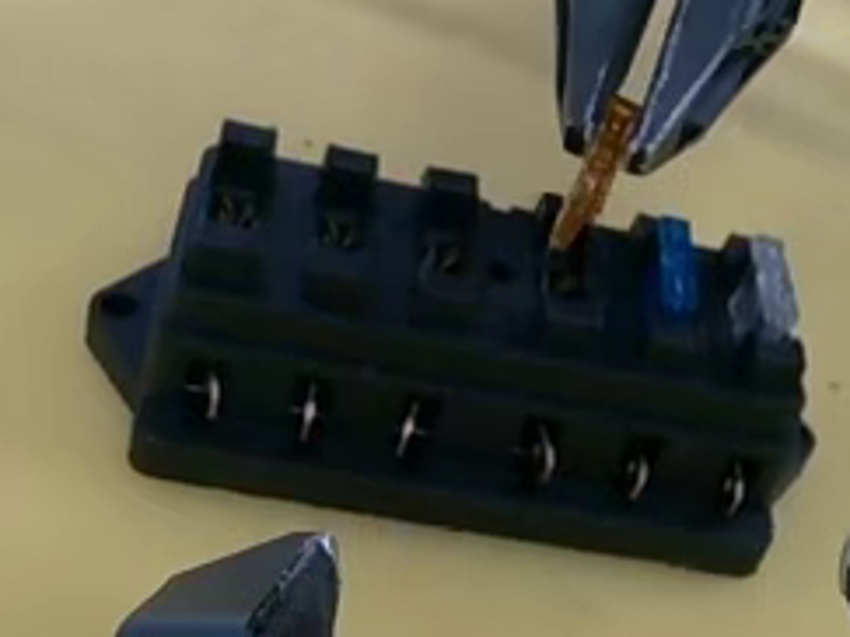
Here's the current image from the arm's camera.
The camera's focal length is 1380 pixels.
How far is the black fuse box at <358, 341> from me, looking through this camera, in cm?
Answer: 18.9 cm or so.
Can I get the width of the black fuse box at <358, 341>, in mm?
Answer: The black fuse box at <358, 341>: about 48 mm.
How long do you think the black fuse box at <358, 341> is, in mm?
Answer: 107 mm or so.
